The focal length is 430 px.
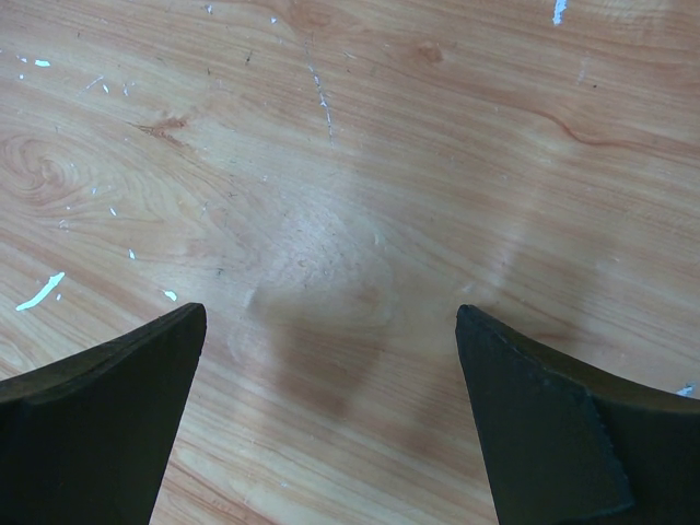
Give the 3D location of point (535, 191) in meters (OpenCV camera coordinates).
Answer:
(0.064, -0.023, 0.145)

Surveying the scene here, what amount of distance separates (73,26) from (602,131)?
222 mm

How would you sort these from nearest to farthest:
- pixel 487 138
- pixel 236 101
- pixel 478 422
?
1. pixel 478 422
2. pixel 487 138
3. pixel 236 101

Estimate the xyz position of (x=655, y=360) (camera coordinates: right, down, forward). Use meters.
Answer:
(0.101, 0.033, 0.137)

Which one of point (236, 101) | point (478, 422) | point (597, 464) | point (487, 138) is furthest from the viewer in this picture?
point (236, 101)

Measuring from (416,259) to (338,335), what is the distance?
4.1cm

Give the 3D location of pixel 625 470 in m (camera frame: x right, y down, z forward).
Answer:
(0.040, 0.031, 0.061)

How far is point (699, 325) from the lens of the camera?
0.440 ft

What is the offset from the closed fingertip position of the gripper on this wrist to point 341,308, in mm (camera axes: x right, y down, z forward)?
(4, -1, 14)

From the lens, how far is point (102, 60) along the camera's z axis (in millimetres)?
186

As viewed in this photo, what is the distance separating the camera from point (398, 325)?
0.157 m

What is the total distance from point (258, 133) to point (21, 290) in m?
0.141

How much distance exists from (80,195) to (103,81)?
5.2 centimetres

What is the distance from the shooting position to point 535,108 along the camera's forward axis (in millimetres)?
144

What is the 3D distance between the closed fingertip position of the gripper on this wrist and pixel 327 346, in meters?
0.021

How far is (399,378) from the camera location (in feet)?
0.518

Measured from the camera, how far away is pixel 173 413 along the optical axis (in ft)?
0.406

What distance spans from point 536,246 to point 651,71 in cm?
6.6

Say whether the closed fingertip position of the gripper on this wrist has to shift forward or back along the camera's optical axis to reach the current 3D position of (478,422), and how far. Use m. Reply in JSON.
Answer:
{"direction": "back", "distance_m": 0.022}

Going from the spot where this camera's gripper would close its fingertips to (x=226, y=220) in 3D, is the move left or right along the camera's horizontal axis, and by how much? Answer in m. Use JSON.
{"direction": "left", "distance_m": 0.042}

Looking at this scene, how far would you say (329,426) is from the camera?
0.542 ft

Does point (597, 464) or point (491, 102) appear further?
point (491, 102)

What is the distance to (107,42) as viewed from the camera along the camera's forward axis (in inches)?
7.28

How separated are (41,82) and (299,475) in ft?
0.687

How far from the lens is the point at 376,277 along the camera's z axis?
0.521ft

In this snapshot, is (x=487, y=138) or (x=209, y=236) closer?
(x=487, y=138)
